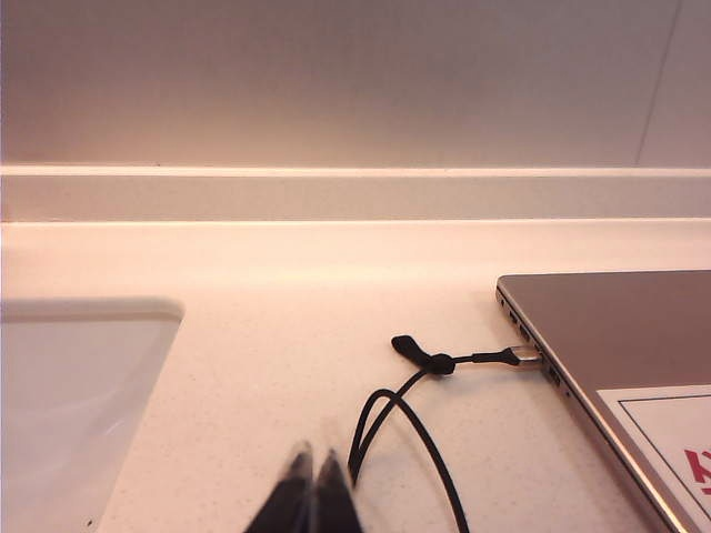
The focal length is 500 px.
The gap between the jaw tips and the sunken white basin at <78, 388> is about 0.248 metres.
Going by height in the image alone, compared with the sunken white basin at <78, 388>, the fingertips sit lower.
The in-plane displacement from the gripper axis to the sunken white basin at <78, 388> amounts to 0.155 metres to the left and 0.120 metres down.
